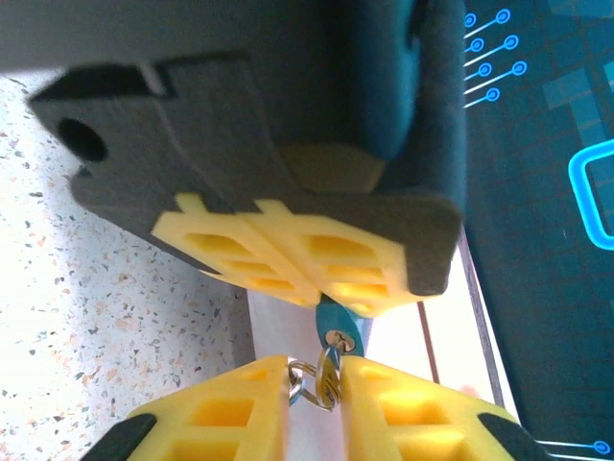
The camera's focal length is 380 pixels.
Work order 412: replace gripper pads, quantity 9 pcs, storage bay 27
### How far from the spot at pixel 213,330 is the key at pixel 329,373? Answer in centimetres.
12.1 cm

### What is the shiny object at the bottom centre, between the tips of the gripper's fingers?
It is a set of linked metal rings, like a key ring.

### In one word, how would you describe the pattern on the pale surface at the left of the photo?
Speckled

### Which is closer to where the photo was taken from, the spot at pixel 514,69 or the key at pixel 329,373?
The key at pixel 329,373

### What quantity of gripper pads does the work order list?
9 pcs

### I'd like the distance from the camera to the spot at pixel 185,336. Answer in centimetres.
18.3 cm

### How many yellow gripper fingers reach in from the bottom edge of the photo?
There are two yellow gripper fingers at the bottom edge.

### Taking the spot at pixel 213,330 as the closer one, how much farther is the spot at pixel 497,195? Answer in centimetres.
34.3 cm

